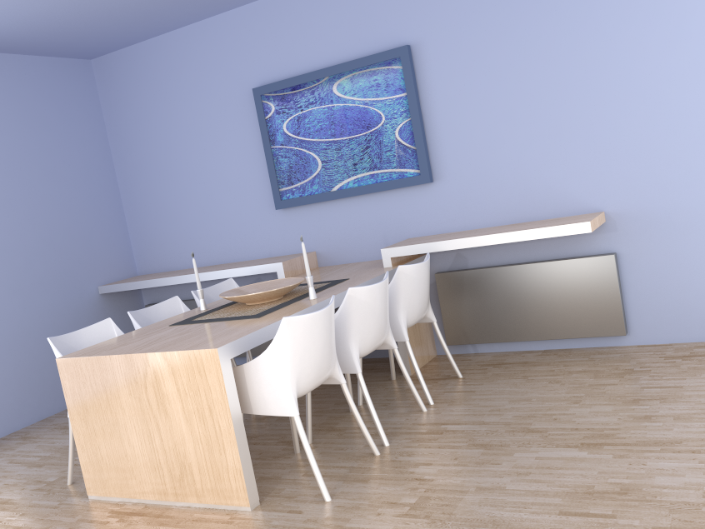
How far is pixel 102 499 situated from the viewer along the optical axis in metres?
3.56

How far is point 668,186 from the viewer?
431 centimetres

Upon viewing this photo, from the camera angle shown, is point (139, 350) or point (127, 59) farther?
point (127, 59)

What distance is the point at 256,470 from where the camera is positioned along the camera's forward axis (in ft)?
11.8

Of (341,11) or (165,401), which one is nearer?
(165,401)

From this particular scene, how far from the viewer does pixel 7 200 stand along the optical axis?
533cm

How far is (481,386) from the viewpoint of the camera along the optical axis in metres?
4.29

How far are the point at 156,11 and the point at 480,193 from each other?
8.40 feet

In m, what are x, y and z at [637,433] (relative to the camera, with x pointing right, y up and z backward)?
(1.23, -0.73, -3.22)

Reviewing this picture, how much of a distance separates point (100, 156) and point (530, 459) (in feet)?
14.7

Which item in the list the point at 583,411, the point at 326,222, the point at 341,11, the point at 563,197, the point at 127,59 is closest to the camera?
the point at 583,411

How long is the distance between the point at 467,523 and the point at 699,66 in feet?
9.54

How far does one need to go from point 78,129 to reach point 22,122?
0.53 m

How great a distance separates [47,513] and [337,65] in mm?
3284

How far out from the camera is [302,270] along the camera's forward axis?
5312 mm

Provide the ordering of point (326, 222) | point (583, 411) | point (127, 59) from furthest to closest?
1. point (127, 59)
2. point (326, 222)
3. point (583, 411)

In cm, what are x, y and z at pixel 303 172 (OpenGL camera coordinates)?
(-35, 66, -533)

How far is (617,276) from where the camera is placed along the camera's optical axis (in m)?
4.45

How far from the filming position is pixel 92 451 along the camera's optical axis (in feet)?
11.6

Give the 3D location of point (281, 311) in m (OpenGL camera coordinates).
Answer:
(-0.36, -0.24, -3.70)

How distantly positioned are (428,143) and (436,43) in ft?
2.09

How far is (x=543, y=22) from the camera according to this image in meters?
4.46

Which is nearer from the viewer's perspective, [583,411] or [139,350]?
[139,350]
